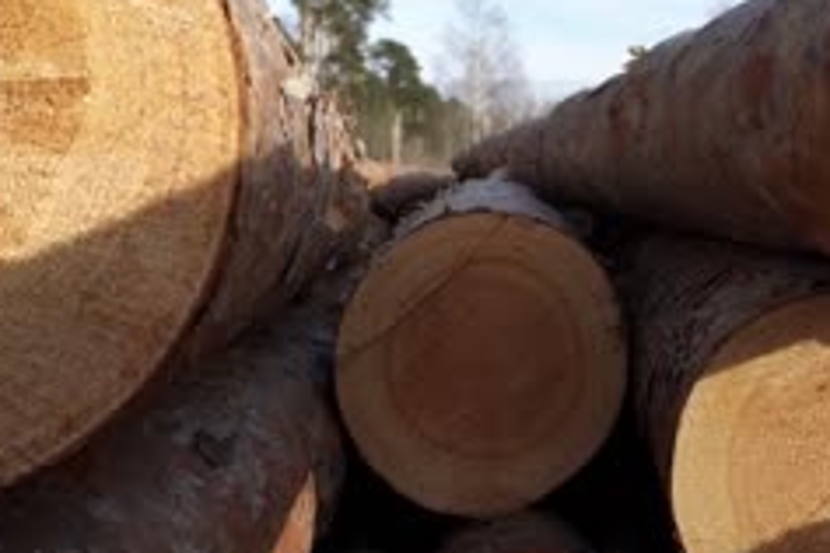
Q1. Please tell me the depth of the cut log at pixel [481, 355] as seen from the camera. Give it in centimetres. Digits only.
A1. 93.1

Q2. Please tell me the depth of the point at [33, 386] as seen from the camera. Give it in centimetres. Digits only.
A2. 60.8

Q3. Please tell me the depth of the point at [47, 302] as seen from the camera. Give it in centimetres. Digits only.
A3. 61.7

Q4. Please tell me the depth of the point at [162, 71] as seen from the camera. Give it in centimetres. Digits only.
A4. 63.6

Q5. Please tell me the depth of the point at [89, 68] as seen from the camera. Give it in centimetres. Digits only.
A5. 63.3

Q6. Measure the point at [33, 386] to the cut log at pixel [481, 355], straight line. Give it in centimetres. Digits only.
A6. 39.3

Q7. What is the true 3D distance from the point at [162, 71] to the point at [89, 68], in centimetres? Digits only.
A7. 3.5

